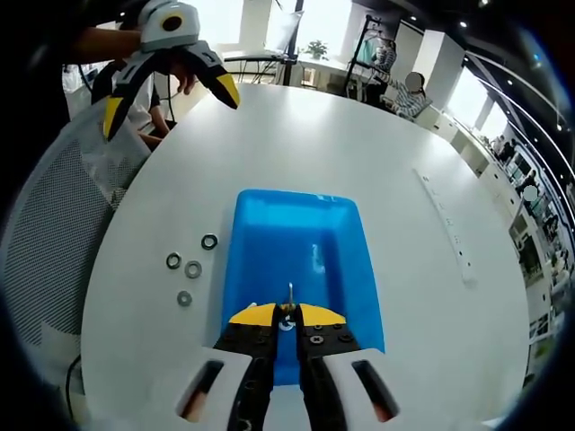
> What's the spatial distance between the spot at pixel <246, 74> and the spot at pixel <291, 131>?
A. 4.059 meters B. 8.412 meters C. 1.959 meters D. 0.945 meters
A.
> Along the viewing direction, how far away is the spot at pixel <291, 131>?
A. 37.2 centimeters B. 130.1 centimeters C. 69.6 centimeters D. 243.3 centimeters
A.
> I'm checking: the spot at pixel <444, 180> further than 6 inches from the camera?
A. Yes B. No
A.
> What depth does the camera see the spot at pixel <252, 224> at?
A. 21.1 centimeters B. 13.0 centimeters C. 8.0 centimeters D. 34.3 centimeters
A.
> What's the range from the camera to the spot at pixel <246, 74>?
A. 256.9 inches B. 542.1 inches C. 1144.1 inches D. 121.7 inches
D.
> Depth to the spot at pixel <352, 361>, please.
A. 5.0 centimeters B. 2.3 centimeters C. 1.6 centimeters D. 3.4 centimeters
A.
